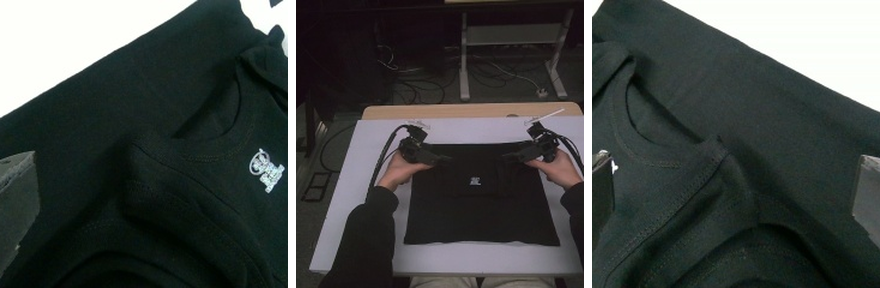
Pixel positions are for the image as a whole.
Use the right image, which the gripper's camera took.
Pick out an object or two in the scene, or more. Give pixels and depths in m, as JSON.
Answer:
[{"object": "collar", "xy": [650, 136], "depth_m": 0.193}]

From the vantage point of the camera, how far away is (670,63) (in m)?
0.222

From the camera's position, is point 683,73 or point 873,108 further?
point 683,73

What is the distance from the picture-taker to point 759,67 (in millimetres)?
196

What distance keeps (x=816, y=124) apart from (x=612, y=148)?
150 millimetres

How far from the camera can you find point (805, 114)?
17.5cm

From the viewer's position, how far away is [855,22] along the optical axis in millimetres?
203

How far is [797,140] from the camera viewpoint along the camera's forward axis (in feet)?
0.551

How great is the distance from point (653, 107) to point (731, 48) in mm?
78

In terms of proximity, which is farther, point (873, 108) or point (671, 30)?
point (671, 30)

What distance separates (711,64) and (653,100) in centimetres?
5.5

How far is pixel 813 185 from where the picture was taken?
155 mm

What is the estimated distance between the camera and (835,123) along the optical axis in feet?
0.551

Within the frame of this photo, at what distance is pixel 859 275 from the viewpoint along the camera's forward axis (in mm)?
134

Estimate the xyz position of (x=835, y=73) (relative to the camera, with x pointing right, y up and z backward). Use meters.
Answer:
(0.067, 0.048, -0.188)

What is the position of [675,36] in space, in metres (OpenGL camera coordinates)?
(-0.056, 0.098, -0.233)

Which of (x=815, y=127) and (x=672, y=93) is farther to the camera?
(x=672, y=93)

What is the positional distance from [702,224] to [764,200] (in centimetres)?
3.9
